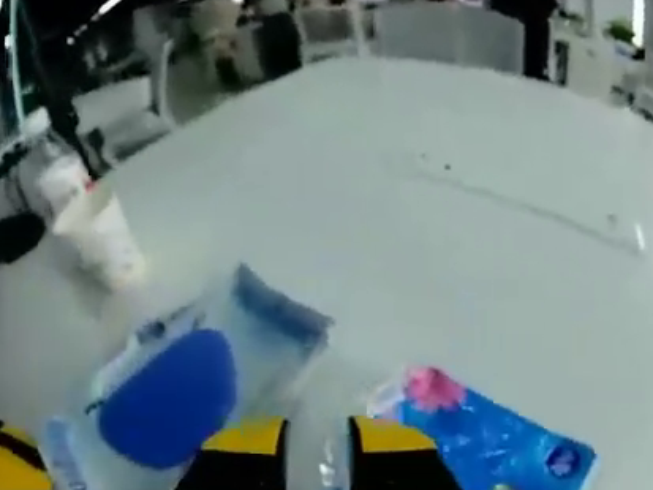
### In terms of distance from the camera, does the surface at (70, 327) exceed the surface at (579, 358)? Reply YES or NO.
YES

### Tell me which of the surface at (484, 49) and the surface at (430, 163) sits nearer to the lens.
the surface at (430, 163)

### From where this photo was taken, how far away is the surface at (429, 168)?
~34.7 centimeters

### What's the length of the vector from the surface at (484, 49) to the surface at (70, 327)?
~103.2 centimeters

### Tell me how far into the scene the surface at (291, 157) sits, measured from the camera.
~40.5 centimeters

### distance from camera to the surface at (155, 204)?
~37.3 centimeters

